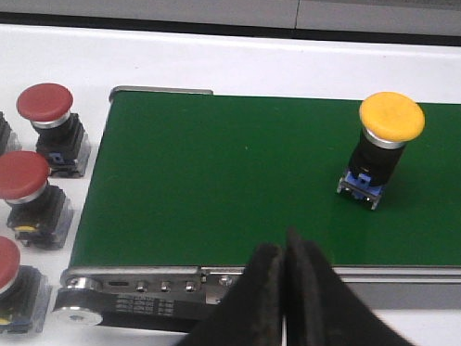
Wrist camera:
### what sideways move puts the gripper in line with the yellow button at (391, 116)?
Roughly 0.066m right for the yellow button at (391, 116).

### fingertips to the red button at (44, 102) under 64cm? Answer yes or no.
yes

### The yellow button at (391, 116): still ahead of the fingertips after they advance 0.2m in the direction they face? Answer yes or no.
no

